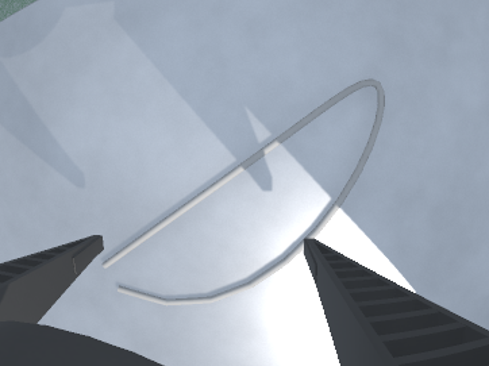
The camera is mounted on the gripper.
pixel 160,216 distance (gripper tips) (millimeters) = 44
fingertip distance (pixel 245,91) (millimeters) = 87
